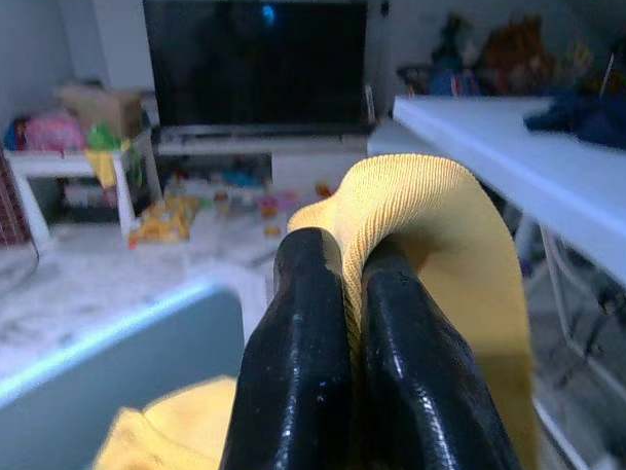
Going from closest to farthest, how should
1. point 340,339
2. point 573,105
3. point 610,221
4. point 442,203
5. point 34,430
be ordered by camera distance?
point 340,339
point 442,203
point 34,430
point 610,221
point 573,105

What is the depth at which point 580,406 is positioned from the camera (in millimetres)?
1069

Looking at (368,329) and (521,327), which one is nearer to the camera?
(368,329)

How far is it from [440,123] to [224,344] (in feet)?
2.010

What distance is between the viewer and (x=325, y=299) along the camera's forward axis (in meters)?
0.066

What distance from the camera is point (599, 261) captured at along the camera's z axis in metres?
0.412

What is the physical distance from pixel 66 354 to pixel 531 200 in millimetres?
522

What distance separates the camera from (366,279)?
7.1cm

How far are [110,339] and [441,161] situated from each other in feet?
1.116

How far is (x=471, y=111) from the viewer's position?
0.945 m

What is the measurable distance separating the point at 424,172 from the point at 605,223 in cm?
40.8

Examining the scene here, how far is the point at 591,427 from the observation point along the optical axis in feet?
3.328

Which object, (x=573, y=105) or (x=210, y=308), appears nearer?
(x=210, y=308)

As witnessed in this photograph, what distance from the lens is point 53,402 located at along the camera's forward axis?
31.6cm

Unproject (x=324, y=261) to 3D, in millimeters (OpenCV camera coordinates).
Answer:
(2, 5, 75)

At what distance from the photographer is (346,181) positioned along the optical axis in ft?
0.313

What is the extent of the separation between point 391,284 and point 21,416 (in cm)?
34.3

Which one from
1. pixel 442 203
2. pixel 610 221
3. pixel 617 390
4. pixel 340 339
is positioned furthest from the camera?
pixel 617 390

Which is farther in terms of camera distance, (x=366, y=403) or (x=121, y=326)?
(x=121, y=326)

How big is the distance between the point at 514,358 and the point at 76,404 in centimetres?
34.4

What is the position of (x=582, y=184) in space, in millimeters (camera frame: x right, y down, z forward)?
(318, -60, 490)

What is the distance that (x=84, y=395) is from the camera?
334 mm

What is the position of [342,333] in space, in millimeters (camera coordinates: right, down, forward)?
(4, 15, 62)
